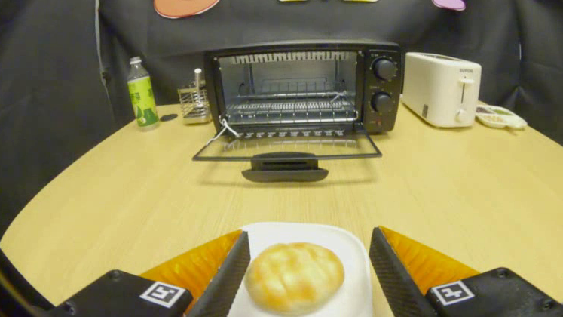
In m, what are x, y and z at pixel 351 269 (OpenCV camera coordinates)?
(0.056, 0.109, 0.183)

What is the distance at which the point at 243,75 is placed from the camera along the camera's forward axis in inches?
21.90

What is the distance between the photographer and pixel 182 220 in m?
0.273

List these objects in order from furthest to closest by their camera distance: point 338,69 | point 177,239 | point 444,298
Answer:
point 338,69, point 177,239, point 444,298

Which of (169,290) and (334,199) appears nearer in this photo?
(169,290)

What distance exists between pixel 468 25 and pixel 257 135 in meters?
0.914

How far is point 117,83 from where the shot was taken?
2.529 feet

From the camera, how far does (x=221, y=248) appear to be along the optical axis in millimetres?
127

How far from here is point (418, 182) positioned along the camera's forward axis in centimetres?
29.0

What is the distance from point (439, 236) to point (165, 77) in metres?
0.897

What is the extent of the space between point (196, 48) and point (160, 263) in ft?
2.437

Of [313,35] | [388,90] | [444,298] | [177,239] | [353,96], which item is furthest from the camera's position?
[313,35]

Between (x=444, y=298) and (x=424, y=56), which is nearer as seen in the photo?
(x=444, y=298)

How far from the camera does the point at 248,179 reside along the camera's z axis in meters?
0.325

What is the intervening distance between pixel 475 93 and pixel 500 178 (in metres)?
0.236

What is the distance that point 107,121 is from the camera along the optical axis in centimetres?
80.8

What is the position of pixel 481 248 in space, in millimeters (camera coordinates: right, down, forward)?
(188, 106, 165)

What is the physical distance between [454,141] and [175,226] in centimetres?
47.8

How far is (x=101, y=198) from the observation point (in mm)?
325

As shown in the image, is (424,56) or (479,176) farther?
(424,56)

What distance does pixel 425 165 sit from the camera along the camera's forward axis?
32.3 cm

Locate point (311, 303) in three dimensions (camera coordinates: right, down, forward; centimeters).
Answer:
(1.7, 11.3, 13.9)

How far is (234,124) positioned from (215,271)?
371 millimetres
